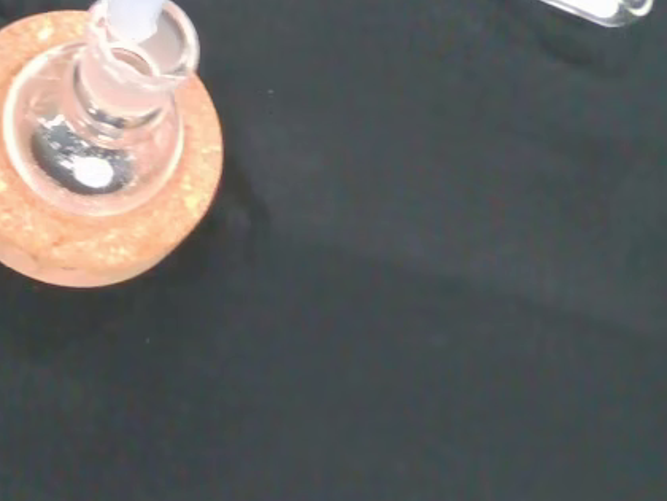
Prompt: So how far away from us is the surface at [575, 420] in this picture, in m? No need to be exact.
Response: I'd say 0.36 m.

Prompt: For the surface at [575, 380] and the surface at [80, 75], whose distance to the camera is larger?
Response: The surface at [575, 380] is further away.

Prompt: What distance separates the surface at [578, 353] from the surface at [61, 118], in m? No need to be exact.
Response: About 0.21 m apart.

Prompt: how far is the surface at [413, 473] from the surface at [494, 212] in real life
Measure in m. No need to be exact.
Response: Around 0.10 m, point to point.

Prompt: What's the camera depth reading for the surface at [61, 118], in m? No need to be exact.
Response: About 0.26 m.

Prompt: how about the surface at [413, 473], is it farther than 0.76 m from the camera
Response: no

Prompt: How far are the surface at [575, 420] and the surface at [80, 75] from each other, in m? No need to be exact.
Response: Approximately 0.22 m.

